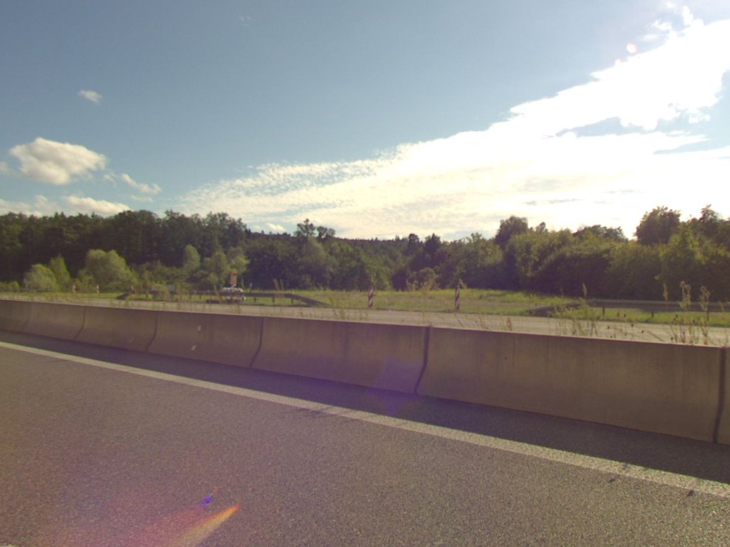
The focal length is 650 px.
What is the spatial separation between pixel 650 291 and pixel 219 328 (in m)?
33.3

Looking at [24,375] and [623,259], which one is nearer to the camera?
[24,375]

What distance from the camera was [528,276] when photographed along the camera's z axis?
49678 millimetres

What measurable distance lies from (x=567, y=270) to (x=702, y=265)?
41.5ft

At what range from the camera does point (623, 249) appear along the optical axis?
46831mm

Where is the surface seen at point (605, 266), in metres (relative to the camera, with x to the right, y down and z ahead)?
(16.53, -0.49, 43.50)

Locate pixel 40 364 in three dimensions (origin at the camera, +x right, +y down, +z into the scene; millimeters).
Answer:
(-5623, 1544, 11911)

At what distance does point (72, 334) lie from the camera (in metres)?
15.9

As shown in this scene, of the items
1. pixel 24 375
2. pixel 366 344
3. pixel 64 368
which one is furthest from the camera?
pixel 64 368

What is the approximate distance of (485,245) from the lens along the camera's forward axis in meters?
68.9

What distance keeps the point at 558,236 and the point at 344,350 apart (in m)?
48.4

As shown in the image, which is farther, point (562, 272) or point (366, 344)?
point (562, 272)

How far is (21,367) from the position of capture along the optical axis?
38.5ft

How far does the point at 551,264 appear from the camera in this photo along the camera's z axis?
157ft

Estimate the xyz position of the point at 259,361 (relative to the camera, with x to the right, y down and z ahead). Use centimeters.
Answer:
(-160, 133, 1031)

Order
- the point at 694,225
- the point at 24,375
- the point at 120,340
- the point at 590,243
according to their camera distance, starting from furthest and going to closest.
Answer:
the point at 590,243, the point at 694,225, the point at 120,340, the point at 24,375

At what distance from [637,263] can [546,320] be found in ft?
51.8

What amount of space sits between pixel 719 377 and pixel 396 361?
390 centimetres

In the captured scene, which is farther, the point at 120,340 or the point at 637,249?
the point at 637,249

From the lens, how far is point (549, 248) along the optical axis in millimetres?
53740

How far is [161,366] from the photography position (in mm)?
11468

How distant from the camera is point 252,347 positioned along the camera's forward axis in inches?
422

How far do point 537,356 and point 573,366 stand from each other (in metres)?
0.44
